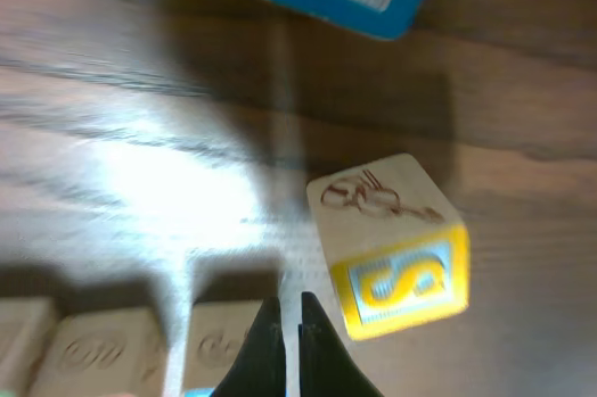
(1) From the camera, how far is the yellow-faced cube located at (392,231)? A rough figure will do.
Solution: roughly 8 centimetres
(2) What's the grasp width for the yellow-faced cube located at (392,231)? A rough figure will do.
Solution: roughly 3 centimetres
